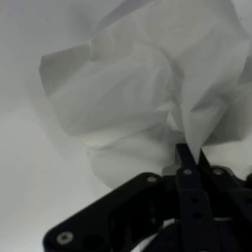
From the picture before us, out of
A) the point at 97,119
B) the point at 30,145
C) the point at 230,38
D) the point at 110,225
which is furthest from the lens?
the point at 30,145

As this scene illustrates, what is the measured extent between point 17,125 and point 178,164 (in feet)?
0.372

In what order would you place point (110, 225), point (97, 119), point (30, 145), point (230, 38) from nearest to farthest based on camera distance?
1. point (110, 225)
2. point (230, 38)
3. point (97, 119)
4. point (30, 145)

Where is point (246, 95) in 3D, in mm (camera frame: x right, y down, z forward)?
(70, -18, 145)

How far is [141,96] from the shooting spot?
15.3 cm

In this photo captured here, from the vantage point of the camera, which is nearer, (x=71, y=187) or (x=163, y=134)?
(x=163, y=134)

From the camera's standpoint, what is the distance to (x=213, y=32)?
0.138 metres

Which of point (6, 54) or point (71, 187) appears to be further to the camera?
point (71, 187)

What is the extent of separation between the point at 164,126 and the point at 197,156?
27 millimetres

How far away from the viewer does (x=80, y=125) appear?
0.544ft

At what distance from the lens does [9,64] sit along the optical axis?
16.8 cm

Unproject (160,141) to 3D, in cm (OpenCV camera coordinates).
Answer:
(2.2, 1.0, 16.0)

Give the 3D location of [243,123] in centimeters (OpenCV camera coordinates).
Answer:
(7.0, -0.2, 14.8)

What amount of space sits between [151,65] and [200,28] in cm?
3.3

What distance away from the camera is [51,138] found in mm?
181

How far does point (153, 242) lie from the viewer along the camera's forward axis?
0.284 ft

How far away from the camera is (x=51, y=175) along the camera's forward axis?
0.630 ft

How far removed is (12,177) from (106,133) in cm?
8.7

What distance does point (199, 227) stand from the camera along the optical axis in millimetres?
80

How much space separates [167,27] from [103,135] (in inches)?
2.99

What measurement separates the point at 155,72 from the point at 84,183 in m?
0.096

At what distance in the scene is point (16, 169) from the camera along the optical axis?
197 mm
